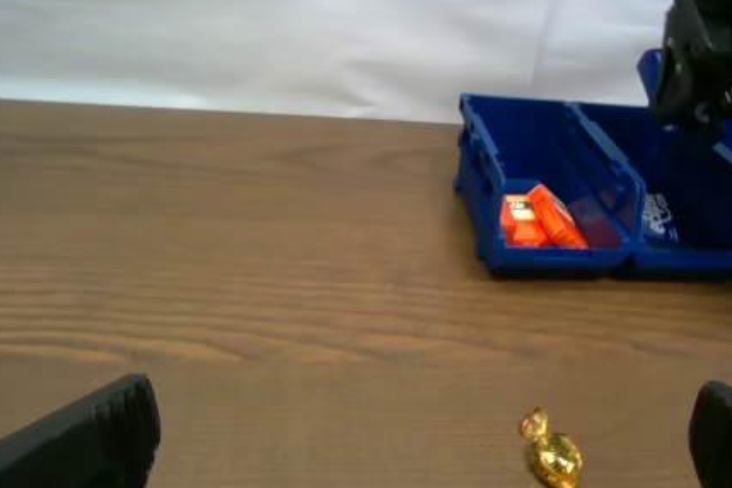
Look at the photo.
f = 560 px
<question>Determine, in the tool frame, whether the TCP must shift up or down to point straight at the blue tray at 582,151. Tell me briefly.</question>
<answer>Move the gripper down.</answer>
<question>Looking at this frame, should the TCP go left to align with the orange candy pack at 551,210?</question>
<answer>no</answer>
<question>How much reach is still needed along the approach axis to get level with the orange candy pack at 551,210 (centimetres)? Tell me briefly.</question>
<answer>The orange candy pack at 551,210: 31.8 centimetres.</answer>
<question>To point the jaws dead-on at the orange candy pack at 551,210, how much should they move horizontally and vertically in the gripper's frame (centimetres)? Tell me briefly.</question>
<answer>You'd move 8.7 centimetres right and 11.8 centimetres down.</answer>
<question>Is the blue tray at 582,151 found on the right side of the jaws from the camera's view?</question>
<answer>yes</answer>
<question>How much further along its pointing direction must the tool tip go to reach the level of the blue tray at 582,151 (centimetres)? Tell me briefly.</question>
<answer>The blue tray at 582,151: 35.5 centimetres.</answer>
